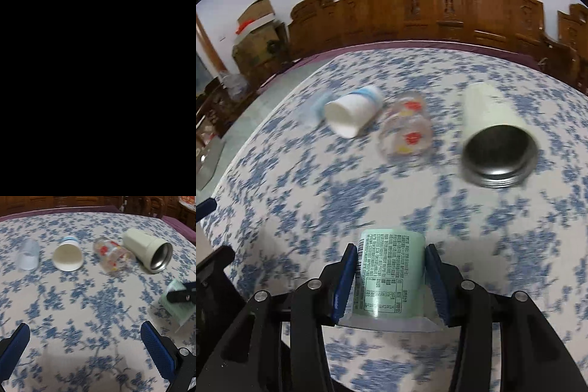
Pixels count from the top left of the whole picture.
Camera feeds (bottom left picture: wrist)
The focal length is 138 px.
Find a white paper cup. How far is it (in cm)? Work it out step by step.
Position in the image: (68, 254)
Edges: (59, 270), (79, 243)
Span in the image = sqrt((79 - 59)^2 + (270 - 243)^2) = 34 px
True span: about 7.6 cm
Depth = focal length * true span / span in the image = 138 * 7.6 / 34 = 30.8 cm
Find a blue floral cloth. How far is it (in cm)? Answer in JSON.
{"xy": [63, 311], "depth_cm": 24.3}
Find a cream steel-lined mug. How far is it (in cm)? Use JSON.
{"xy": [150, 250], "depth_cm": 28.7}
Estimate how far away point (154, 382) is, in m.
0.152
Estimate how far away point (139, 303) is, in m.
0.261
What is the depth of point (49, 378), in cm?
15.9
